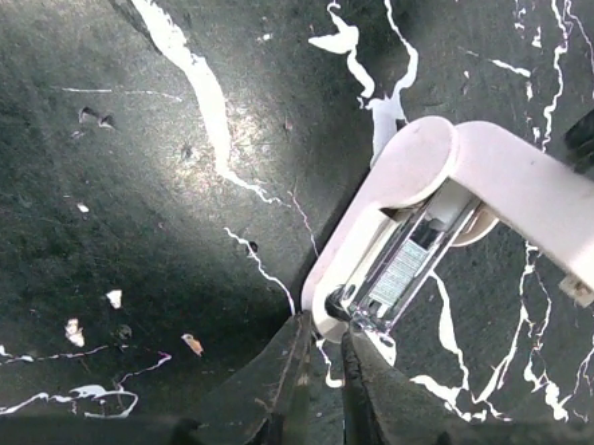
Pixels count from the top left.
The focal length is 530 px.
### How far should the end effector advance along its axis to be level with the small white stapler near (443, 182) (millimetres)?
16 mm.

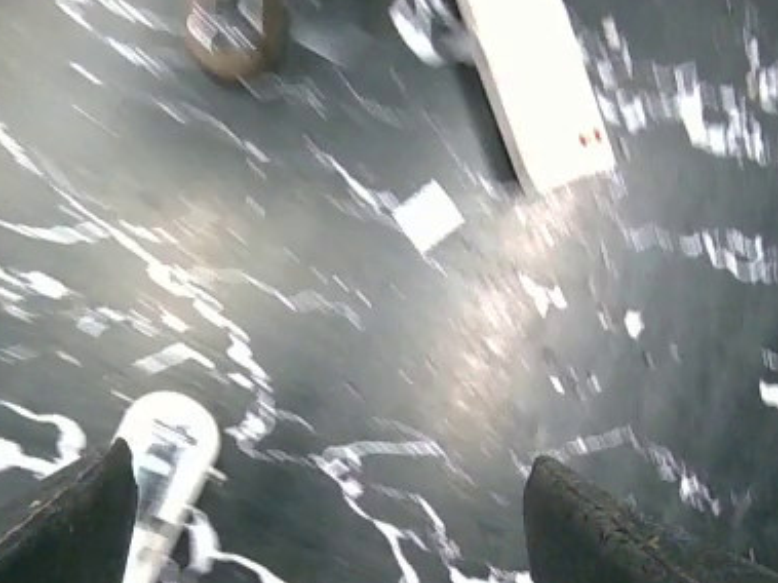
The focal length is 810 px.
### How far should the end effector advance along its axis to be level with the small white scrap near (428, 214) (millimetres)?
133 mm.

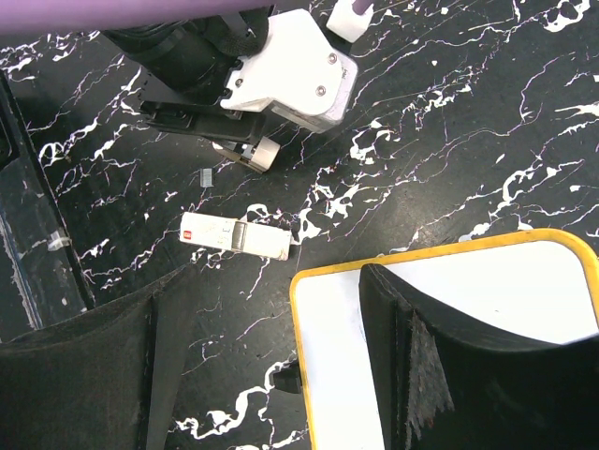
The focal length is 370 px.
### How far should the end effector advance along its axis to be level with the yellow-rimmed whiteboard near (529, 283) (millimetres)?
8 mm.

